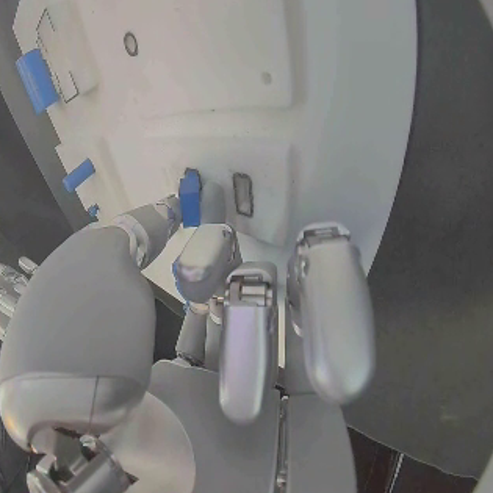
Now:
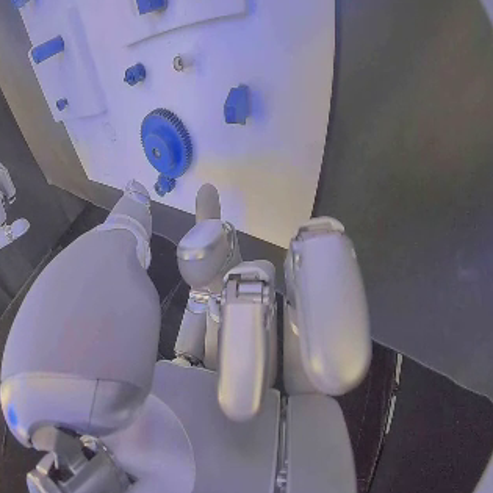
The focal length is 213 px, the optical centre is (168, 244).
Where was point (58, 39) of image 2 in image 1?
[88, 163]
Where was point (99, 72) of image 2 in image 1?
[131, 201]
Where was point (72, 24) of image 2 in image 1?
[101, 152]
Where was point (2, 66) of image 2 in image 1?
[27, 129]
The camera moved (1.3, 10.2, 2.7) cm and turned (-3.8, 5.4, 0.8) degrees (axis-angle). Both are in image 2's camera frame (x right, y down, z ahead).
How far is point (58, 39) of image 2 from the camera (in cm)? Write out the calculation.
In image 1: (88, 163)
Lens distortion: too large to triangulate
Depth by eye ≈ 18.1 cm
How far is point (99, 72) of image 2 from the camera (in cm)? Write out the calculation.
In image 1: (131, 201)
Lens distortion: too large to triangulate
Depth by eye ≈ 20.6 cm
